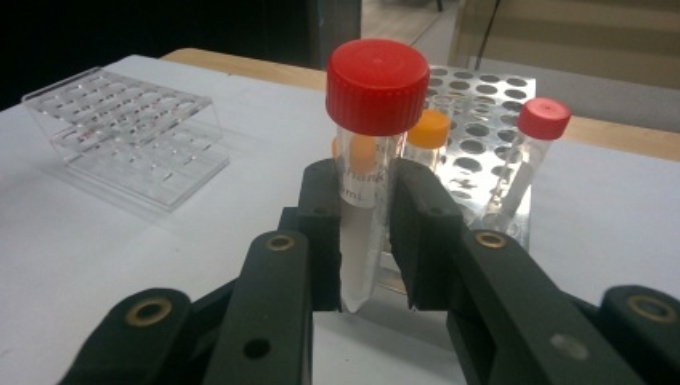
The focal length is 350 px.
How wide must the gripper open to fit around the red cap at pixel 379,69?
Approximately 1.7 cm
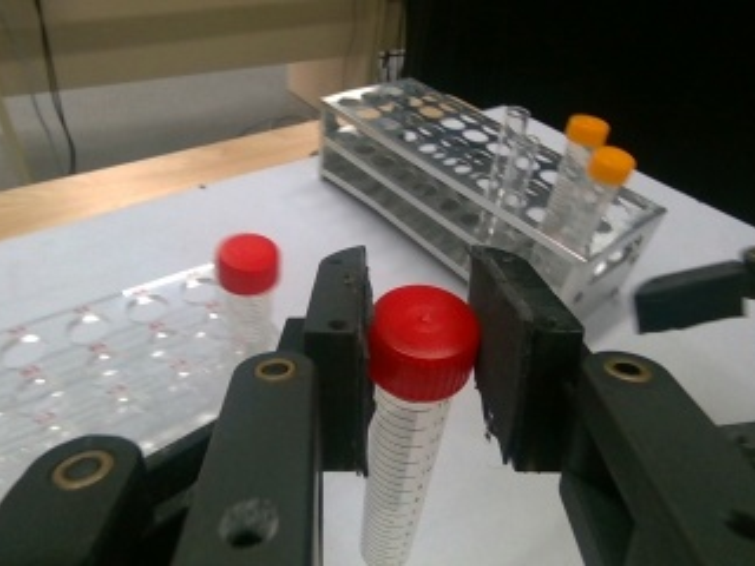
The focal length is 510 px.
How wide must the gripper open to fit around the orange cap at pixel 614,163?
Approximately 1.8 cm
